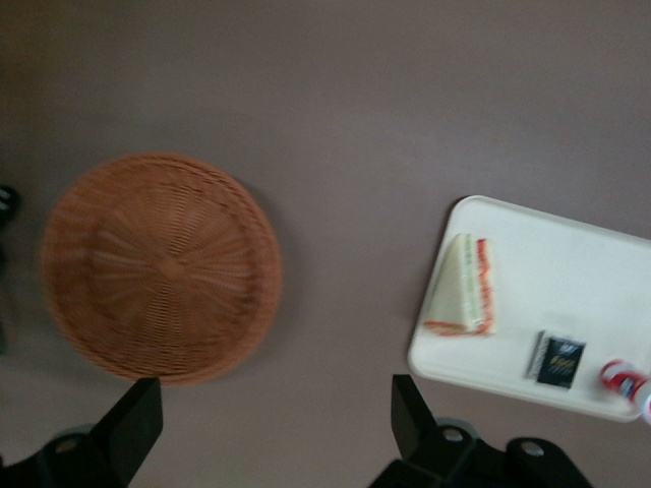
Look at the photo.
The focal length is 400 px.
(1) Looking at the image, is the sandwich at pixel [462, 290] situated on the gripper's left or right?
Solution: For the sandwich at pixel [462, 290], it's right.
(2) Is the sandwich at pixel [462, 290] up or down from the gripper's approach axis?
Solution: Move the gripper down.
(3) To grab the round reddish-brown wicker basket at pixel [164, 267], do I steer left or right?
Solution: That's left.
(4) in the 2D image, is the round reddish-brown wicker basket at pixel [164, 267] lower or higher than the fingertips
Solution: In the 2D image, the round reddish-brown wicker basket at pixel [164, 267] appears higher than the fingertips.
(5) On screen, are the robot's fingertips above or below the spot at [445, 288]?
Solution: In the 2D image, the robot's fingertips are below the spot at [445, 288].
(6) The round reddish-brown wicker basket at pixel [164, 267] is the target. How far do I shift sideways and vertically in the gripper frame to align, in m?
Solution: Go 0.203 meters left and 0.032 meters down.
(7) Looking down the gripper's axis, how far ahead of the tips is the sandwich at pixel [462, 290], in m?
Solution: Close to 0.319 meters.
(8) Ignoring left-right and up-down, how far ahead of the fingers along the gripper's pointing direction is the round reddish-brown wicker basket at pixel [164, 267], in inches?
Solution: Around 14.0 inches to go.
